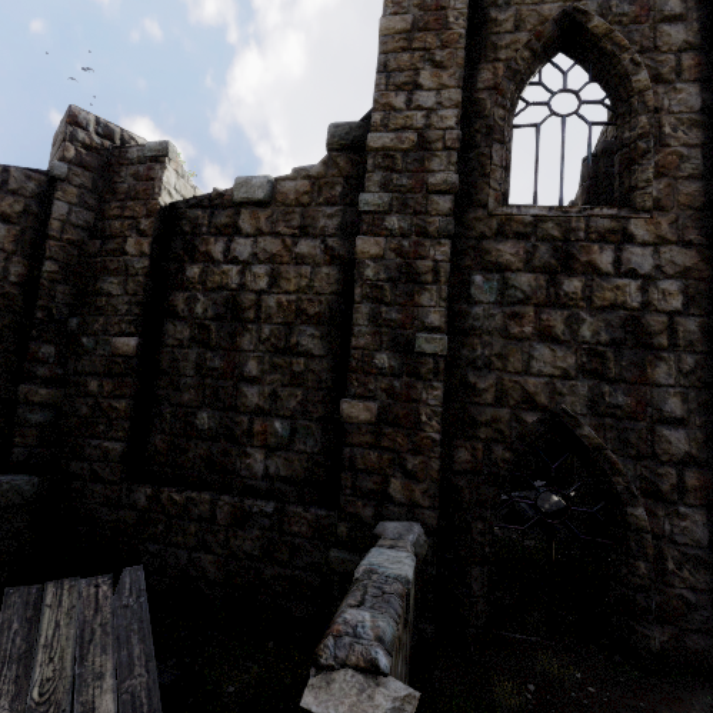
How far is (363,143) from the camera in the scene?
715 centimetres

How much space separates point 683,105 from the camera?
661 centimetres

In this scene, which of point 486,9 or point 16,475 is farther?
point 486,9

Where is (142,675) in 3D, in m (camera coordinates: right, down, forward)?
(-2.14, 3.18, 4.43)

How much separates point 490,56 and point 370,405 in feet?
18.6

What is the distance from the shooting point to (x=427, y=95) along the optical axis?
6843 mm

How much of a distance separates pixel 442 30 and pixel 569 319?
473 centimetres

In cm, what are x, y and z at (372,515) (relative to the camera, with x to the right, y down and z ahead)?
(19, 209, 606)

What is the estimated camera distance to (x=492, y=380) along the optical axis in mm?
6366

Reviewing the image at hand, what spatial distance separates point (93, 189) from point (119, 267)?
154 cm

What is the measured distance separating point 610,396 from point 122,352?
707 centimetres

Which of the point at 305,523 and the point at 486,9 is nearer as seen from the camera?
the point at 305,523

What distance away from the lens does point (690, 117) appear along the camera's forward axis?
6.57 m

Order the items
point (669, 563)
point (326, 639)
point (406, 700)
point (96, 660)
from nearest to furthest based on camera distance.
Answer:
point (406, 700)
point (326, 639)
point (96, 660)
point (669, 563)

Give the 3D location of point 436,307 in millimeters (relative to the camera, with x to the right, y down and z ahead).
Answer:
(1074, -661, 6306)

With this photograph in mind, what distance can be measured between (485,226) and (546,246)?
880mm

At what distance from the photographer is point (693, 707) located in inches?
197

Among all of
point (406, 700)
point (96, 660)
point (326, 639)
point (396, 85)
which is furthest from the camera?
point (396, 85)

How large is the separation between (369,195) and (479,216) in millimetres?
1626

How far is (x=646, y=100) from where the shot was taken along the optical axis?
22.0 feet

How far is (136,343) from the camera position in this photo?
7019 millimetres

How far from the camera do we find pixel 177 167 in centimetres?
784

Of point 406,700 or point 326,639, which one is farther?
point 326,639
